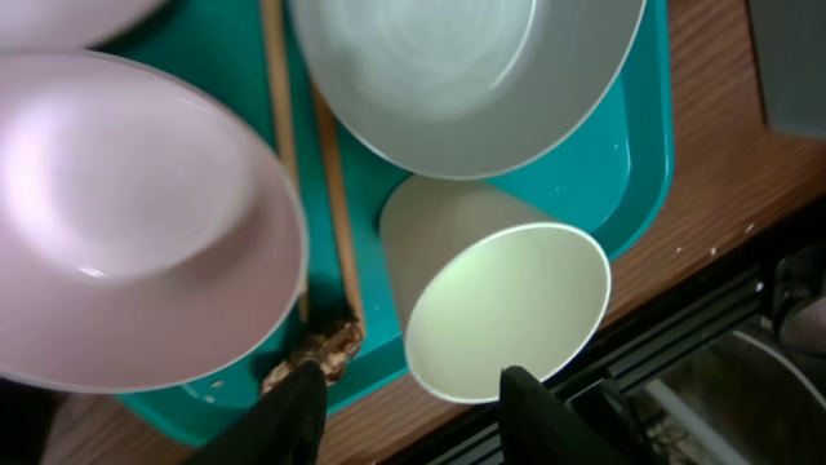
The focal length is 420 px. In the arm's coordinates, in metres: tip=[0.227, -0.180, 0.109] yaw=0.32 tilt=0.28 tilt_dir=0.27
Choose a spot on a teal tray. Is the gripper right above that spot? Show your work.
Teal tray: pixel (598, 182)
Spot straight below the gripper: (344, 199)
Gap right in the image ≈ 0.142 m
Gap up in the image ≈ -0.006 m (as if seen from straight overhead; perspective puts the point's pixel above the landing spot)
Image right, in the arm's axes = (cos(yaw), sin(yaw)) = (cos(0.32), sin(0.32)) = (0.949, 0.315)
Image up, in the arm's axes = (-sin(yaw), cos(yaw)) = (-0.315, 0.949)
Move = gap right × image right + gap up × image up = 0.142 × (0.949, 0.315) + (-0.006) × (-0.315, 0.949) = (0.137, 0.039) m
Target = tip + move = (0.227, -0.180) + (0.137, 0.039) = (0.364, -0.141) m
Distance to move = √(0.137² + 0.039²) = 0.142 m
Lined up (within 0.02 m)? 0.142 ≥ 0.02, so no
